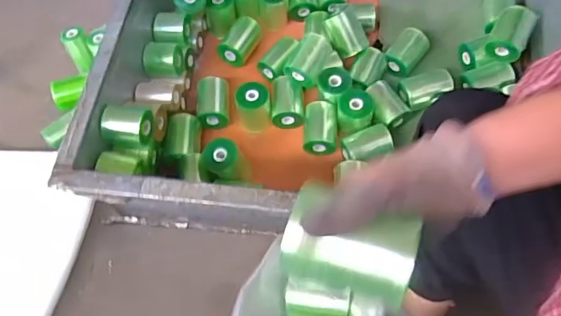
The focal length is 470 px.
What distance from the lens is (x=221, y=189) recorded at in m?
0.649

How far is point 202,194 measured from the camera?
651 mm

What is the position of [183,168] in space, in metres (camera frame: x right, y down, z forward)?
(-0.171, 0.018, 0.826)

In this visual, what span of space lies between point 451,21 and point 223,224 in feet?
2.124

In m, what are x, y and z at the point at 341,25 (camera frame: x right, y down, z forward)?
(0.119, -0.257, 0.911)

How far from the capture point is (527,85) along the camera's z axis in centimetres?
34.9

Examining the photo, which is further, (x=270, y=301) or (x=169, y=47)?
(x=169, y=47)

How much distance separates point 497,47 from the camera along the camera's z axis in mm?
854

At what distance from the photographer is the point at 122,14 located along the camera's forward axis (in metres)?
0.805

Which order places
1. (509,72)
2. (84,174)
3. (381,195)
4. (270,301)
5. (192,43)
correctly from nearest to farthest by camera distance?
(381,195) → (270,301) → (84,174) → (509,72) → (192,43)

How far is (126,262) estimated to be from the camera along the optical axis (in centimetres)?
77.4

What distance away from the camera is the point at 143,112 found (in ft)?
2.542

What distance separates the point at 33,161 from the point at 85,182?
294 mm

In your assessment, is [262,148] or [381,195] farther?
[262,148]

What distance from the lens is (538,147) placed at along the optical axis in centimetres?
30.7

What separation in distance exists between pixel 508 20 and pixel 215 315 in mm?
730

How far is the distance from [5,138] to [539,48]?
3.538 feet

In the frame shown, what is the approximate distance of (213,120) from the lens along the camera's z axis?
2.947 feet

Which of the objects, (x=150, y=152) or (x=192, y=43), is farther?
(x=192, y=43)

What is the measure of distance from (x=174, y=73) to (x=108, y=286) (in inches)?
16.11

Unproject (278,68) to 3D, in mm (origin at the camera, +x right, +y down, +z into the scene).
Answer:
(-4, -177, 921)

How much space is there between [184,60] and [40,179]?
352 mm

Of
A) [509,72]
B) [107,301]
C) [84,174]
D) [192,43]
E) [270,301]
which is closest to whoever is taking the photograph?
[270,301]
